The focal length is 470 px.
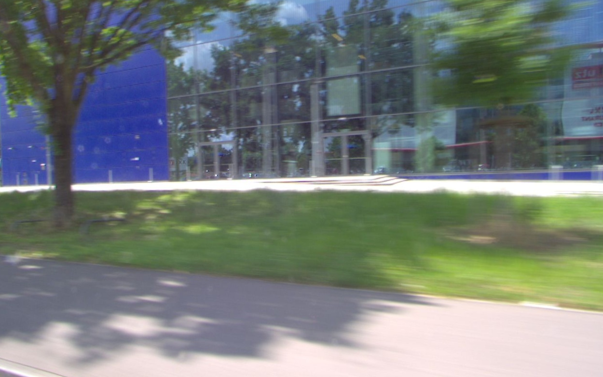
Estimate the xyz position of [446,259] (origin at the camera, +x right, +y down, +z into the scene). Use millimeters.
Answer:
(1789, 852, 6155)

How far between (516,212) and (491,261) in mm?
3749

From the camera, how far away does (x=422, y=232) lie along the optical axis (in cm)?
816

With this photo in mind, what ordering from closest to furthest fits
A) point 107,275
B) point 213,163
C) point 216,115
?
point 107,275, point 213,163, point 216,115

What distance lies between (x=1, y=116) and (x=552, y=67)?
39969 mm

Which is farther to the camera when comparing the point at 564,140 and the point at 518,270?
the point at 564,140

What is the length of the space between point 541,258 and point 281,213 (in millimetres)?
5396

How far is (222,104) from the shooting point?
41.3 meters

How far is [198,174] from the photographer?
95.2ft

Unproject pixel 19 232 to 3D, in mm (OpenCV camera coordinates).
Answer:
(-7090, 1061, 11221)

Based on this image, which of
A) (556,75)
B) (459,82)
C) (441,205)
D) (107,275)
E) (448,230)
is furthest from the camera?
(441,205)

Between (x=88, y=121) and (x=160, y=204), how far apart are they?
2172 cm

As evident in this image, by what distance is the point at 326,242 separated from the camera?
7624 millimetres

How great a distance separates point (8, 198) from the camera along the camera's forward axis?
17703 millimetres

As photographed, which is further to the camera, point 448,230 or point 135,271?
point 448,230

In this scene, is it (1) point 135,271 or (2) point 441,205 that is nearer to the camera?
(1) point 135,271

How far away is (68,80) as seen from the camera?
1143 centimetres

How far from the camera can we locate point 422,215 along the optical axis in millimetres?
9621

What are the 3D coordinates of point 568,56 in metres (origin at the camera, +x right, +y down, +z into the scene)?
(3.85, -1.85, 7.32)

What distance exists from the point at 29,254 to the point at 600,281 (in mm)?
8603

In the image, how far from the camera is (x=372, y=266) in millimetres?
6164

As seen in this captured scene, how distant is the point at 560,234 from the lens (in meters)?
8.14

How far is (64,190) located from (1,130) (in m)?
30.7
